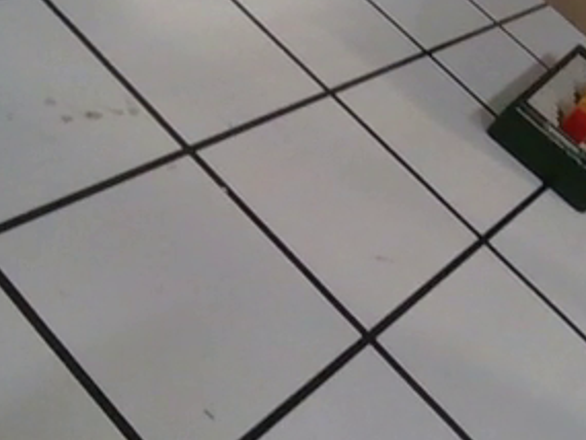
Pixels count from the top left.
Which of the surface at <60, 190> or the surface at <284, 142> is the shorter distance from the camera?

the surface at <60, 190>

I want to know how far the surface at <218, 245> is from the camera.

29.2 centimetres

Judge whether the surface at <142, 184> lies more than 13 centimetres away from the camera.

yes

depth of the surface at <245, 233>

30.2 centimetres

